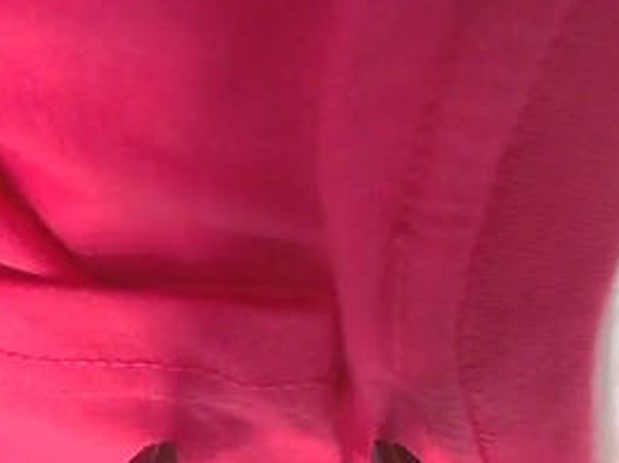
From the viewpoint of this photo, the point at (357, 199) is 4.5 in away.
The point at (452, 109) is at a depth of 4.1 in.
Comparing the point at (275, 372) with the point at (601, 105), the nearer to the camera is the point at (601, 105).
The z-distance from the camera to the point at (613, 24) is 3.7 in.
The picture puts the point at (412, 383) at a depth of 5.2 in.
